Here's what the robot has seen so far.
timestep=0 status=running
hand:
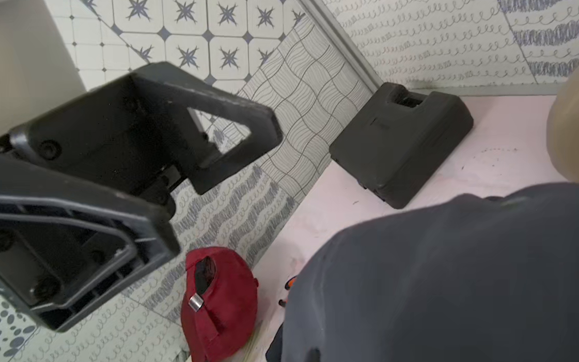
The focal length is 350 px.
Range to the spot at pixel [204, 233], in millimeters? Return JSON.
{"value_mm": 771}

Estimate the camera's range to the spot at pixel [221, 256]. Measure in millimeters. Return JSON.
{"value_mm": 613}

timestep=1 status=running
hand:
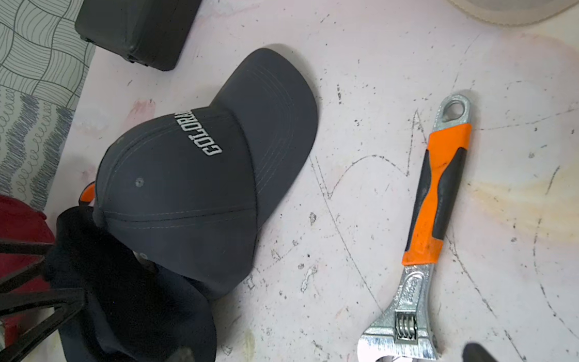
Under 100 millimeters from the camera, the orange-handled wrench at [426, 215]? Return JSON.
{"value": false}

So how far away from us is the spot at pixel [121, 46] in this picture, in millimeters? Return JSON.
{"value_mm": 475}

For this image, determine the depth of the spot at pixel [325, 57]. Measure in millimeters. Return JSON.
{"value_mm": 336}

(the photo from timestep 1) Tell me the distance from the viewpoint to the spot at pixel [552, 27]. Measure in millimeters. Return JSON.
{"value_mm": 218}

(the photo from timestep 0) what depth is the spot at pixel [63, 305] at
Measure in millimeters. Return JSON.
{"value_mm": 131}

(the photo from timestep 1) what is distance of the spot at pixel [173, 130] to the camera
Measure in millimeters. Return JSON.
{"value_mm": 312}

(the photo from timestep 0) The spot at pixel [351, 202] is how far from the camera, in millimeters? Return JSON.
{"value_mm": 660}

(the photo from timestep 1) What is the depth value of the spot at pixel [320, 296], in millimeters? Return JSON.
{"value_mm": 290}

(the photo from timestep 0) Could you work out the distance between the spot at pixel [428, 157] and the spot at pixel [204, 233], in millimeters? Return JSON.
{"value_mm": 488}

